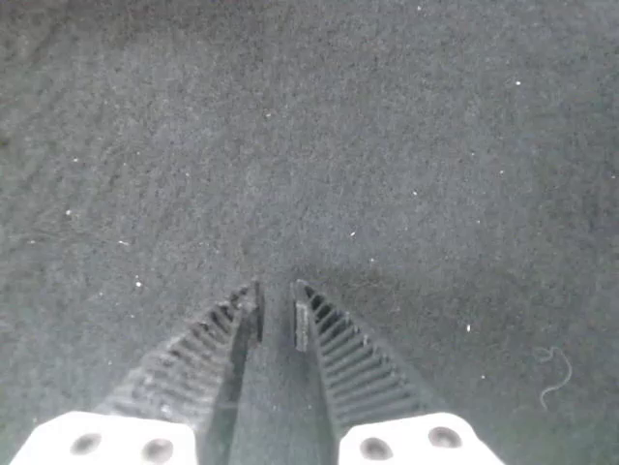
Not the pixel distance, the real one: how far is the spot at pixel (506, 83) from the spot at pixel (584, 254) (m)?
0.058 meters.

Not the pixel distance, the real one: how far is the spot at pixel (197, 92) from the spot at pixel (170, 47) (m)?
0.017 meters.

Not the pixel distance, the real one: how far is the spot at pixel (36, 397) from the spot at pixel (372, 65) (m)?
0.147 meters.

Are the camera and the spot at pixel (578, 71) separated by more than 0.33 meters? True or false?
False.

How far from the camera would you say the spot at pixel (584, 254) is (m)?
0.134 meters.

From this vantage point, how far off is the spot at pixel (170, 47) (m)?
0.142 meters.

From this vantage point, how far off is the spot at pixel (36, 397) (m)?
0.135 meters.

